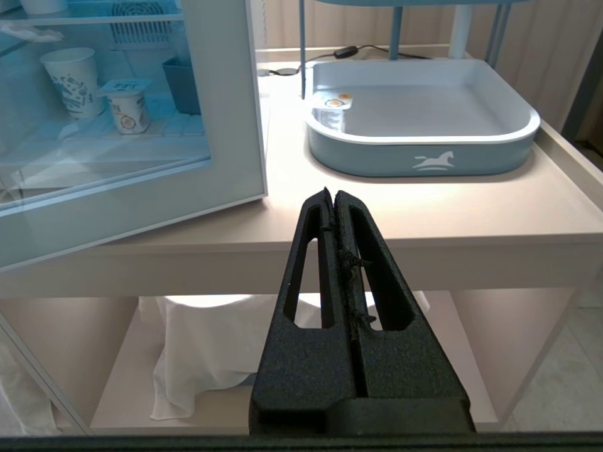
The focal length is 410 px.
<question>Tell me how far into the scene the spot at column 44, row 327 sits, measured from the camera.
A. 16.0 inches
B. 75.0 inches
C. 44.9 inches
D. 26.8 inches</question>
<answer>D</answer>
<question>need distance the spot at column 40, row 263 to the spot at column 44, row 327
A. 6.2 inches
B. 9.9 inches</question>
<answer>B</answer>
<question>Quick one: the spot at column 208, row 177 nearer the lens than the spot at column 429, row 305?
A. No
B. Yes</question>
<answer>B</answer>
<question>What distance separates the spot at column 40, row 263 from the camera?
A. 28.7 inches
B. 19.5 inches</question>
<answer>B</answer>
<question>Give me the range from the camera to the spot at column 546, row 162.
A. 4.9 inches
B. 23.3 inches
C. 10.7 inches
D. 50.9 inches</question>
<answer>B</answer>
